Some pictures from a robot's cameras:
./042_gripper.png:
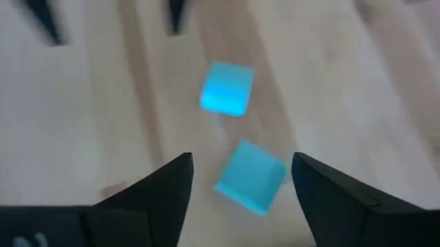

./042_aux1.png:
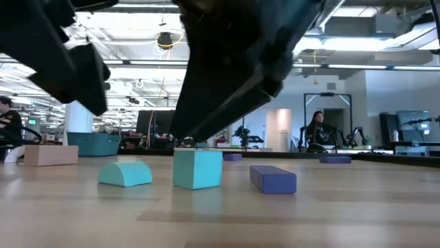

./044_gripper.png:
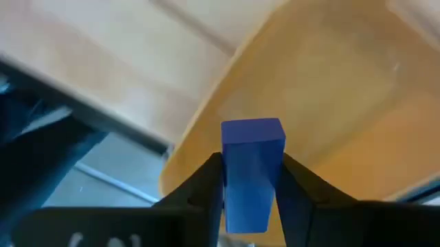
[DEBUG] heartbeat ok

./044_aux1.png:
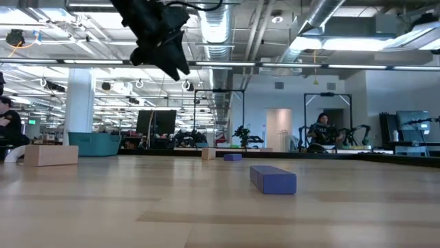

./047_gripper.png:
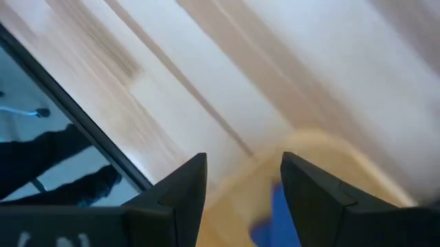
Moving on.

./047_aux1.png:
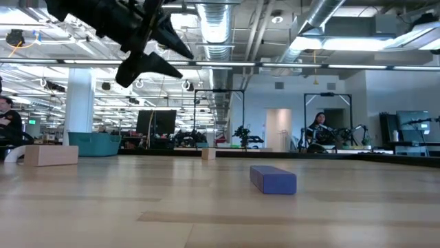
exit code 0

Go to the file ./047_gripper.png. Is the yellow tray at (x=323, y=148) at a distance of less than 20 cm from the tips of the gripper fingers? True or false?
true
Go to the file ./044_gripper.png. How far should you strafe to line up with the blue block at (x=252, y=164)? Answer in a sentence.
It's 0.2 cm to the right.
